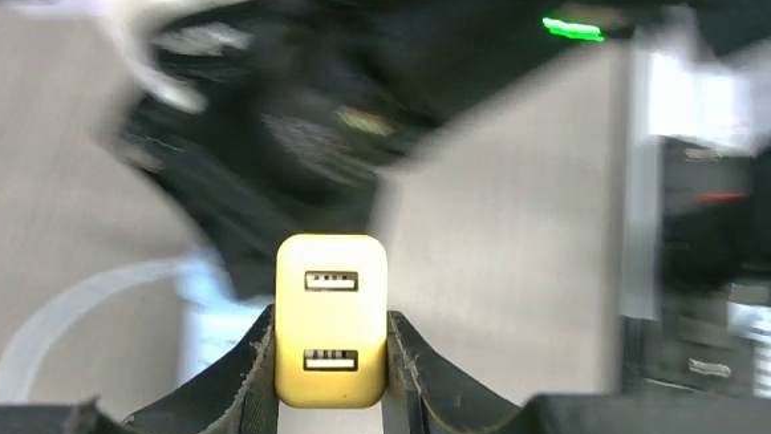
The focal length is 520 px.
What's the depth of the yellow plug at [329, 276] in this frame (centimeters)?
approximately 11.9 cm
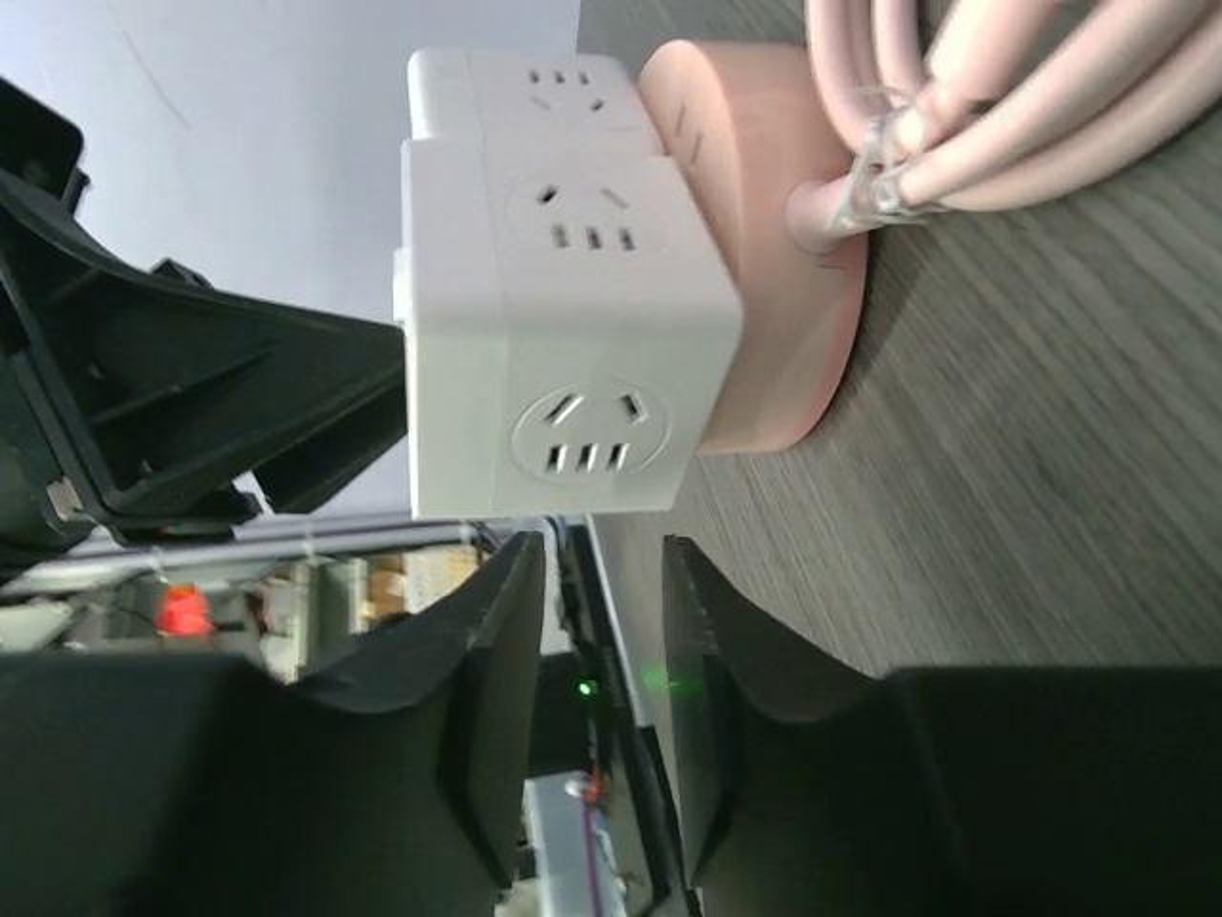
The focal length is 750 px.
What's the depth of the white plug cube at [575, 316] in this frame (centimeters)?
approximately 12.9 cm
